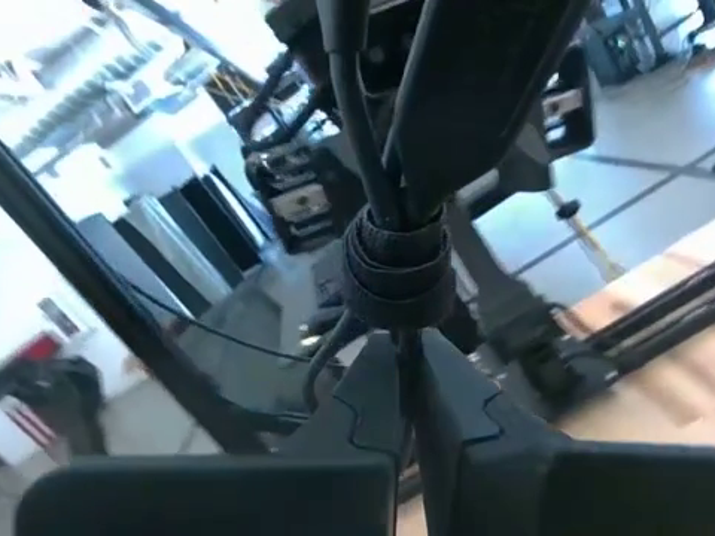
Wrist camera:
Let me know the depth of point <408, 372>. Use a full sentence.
The range from the camera to point <408, 372> is 8.8cm.
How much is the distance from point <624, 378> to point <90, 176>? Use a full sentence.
A string stretched from point <624, 378> to point <90, 176> would measure 530.1cm.
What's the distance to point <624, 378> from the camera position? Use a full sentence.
Looking through the camera, point <624, 378> is about 57.5cm away.
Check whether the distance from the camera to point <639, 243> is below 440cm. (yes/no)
Yes
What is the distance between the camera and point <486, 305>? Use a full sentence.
The camera sees point <486, 305> at a depth of 57.4cm.
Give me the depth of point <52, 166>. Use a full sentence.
The distance between the lens and point <52, 166> is 468.3cm.
